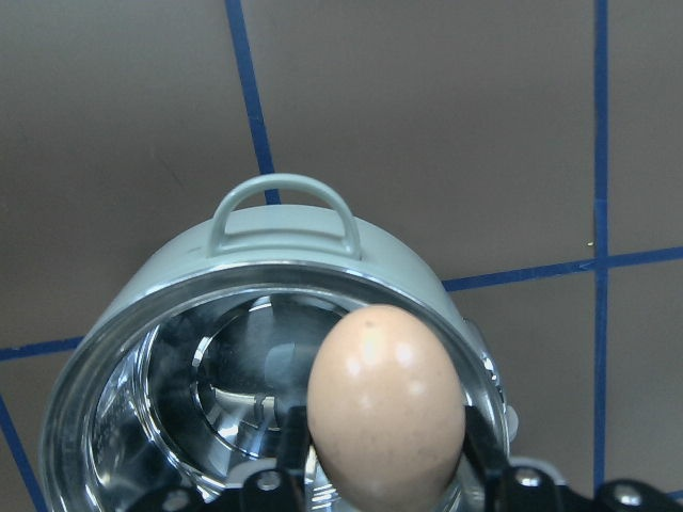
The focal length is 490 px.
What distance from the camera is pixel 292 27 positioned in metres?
0.320

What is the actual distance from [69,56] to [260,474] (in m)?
0.312

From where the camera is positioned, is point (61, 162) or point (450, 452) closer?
point (450, 452)

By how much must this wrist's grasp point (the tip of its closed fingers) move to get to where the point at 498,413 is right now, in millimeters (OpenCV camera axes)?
(68, 25, 99)

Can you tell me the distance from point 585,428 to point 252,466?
0.376 metres

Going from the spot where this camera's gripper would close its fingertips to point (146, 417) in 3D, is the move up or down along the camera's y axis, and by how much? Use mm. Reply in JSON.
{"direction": "down", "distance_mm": 46}

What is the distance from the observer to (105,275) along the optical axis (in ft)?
1.172

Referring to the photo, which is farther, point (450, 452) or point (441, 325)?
point (441, 325)

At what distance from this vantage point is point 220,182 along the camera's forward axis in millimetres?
345

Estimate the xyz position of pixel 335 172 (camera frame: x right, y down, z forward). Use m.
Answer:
(-0.007, -0.059, 0.348)

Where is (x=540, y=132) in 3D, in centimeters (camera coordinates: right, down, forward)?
(13.8, -8.7, 35.1)

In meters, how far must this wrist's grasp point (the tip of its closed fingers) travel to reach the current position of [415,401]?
0.036

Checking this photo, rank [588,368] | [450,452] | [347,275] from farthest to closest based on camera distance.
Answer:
[588,368] → [347,275] → [450,452]

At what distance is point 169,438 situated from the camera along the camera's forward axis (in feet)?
1.074

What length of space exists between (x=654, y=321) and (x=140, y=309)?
0.389 meters

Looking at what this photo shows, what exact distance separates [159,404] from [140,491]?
2.08 inches

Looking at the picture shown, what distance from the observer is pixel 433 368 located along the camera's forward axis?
0.139 meters

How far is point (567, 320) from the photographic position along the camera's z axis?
0.394 meters

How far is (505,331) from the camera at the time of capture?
39.3cm

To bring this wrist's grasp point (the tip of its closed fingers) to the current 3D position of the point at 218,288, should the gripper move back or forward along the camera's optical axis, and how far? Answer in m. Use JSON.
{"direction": "forward", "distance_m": 0.060}

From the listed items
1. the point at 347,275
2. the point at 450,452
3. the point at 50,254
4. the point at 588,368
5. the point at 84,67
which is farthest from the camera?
the point at 588,368

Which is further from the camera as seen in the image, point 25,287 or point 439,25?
point 25,287

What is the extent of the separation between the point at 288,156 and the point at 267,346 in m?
0.132

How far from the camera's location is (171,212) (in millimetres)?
348

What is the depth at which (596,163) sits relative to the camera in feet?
1.181

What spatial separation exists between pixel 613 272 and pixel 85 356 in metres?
0.366

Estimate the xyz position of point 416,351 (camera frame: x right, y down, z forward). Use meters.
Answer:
(0.020, 0.027, 0.140)
